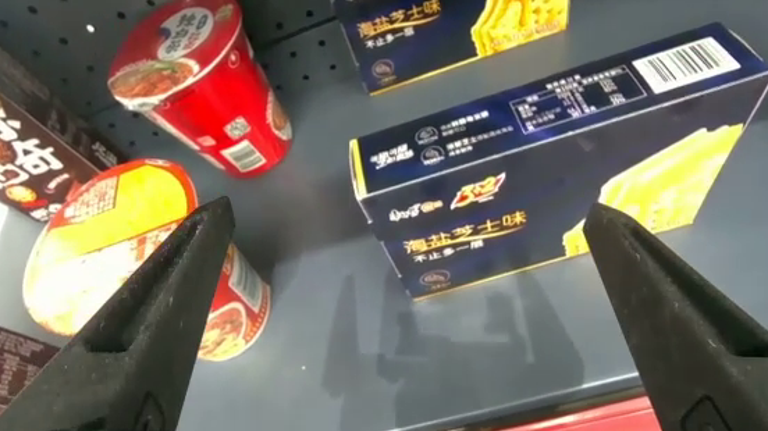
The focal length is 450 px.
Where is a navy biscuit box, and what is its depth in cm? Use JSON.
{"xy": [555, 152], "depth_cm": 18.2}
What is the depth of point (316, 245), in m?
0.315
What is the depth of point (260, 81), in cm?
31.7
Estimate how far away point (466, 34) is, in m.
0.339
